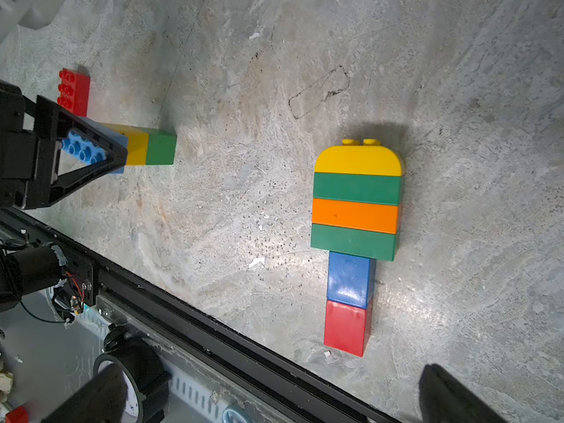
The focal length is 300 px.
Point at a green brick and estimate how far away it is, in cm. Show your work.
Location: (367, 244)
Endpoints: (311, 236), (395, 248)
Size in pixels = sqrt((395 - 311)^2 + (248 - 236)^2) = 85 px
Actual size ≈ 6.2 cm
Distance from the camera = focal length * actual size / size in pixels = 300 * 6.2 / 85 = 21.9 cm
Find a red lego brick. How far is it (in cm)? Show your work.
Location: (346, 321)
Endpoints: (346, 351), (349, 305)
Size in pixels = sqrt((349 - 346)^2 + (351 - 305)^2) = 46 px
Actual size ≈ 3.6 cm
Distance from the camera = focal length * actual size / size in pixels = 300 * 3.6 / 46 = 23.5 cm
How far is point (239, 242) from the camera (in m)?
0.317
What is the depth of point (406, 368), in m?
0.250
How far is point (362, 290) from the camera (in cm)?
22.7
